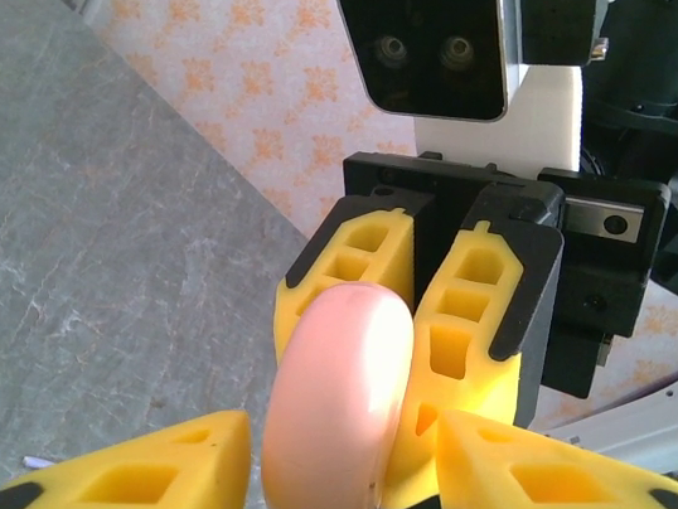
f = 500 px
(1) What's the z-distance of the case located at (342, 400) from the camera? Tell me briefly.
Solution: About 8.5 cm from the camera.
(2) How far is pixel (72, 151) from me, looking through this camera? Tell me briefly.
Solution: 51.8 cm from the camera.
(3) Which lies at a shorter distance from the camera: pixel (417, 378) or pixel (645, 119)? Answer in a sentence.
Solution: Pixel (417, 378) is closer.
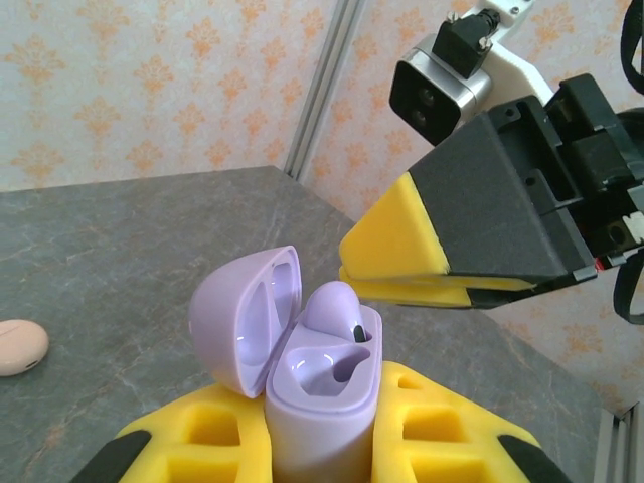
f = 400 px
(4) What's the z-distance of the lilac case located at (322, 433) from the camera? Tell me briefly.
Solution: About 6.3 cm from the camera.
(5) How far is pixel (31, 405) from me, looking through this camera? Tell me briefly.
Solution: 30.0 cm from the camera.
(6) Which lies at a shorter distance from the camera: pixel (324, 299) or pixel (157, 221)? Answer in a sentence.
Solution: Pixel (324, 299) is closer.
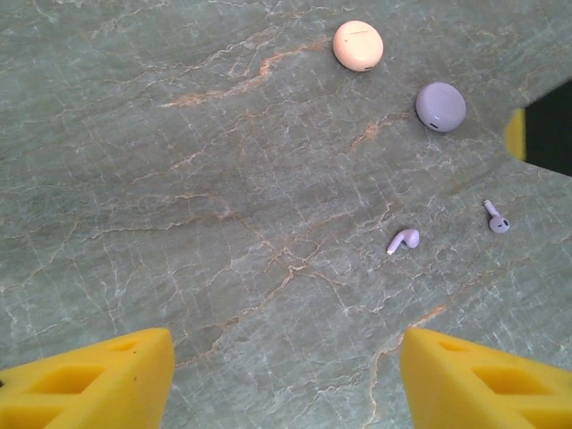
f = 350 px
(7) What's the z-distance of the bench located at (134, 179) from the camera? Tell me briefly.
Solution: About 26.3 cm from the camera.
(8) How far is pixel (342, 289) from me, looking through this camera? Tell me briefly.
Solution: 27.9 cm from the camera.
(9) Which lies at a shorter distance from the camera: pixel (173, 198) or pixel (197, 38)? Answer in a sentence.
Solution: Pixel (173, 198) is closer.
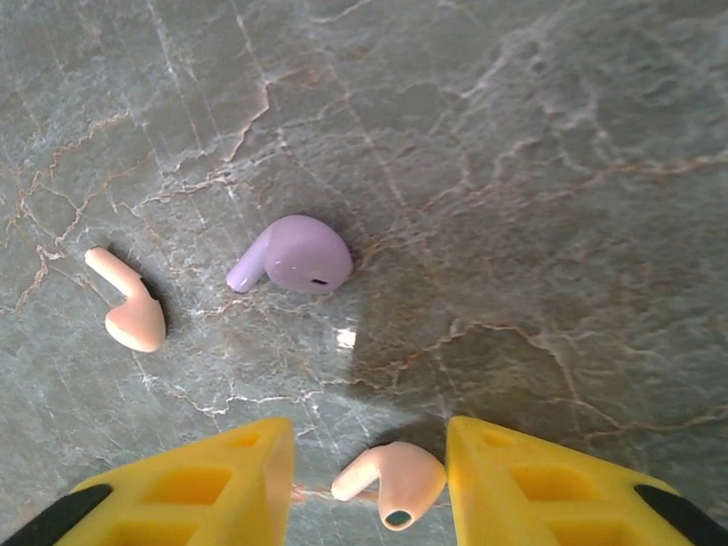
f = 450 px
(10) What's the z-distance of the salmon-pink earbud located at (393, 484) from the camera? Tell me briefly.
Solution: About 9.2 cm from the camera.
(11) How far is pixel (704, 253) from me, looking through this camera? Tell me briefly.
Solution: 6.3 cm from the camera.
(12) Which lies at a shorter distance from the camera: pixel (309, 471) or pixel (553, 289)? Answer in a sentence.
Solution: Pixel (553, 289) is closer.
